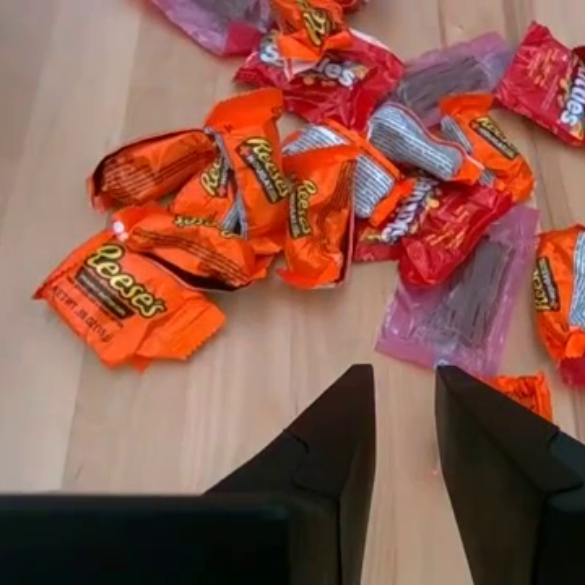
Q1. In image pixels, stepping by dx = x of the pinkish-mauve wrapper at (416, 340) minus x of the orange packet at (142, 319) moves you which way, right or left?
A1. right

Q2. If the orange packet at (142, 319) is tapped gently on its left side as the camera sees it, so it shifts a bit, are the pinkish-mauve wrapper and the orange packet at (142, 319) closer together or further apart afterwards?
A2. closer together

